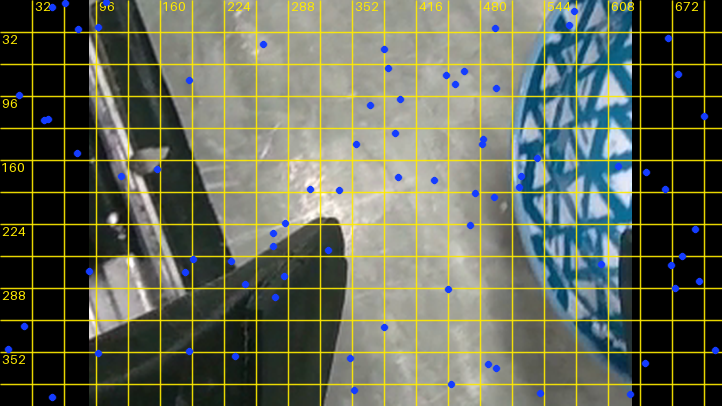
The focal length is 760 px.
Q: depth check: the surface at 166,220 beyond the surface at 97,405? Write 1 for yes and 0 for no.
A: 1
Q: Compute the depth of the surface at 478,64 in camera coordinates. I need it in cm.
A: 21
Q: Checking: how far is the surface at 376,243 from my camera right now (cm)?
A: 22
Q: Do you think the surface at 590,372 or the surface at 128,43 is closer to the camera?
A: surface at 590,372
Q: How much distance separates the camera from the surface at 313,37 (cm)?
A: 23
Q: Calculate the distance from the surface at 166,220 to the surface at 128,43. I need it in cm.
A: 6
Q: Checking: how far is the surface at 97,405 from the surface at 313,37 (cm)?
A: 17
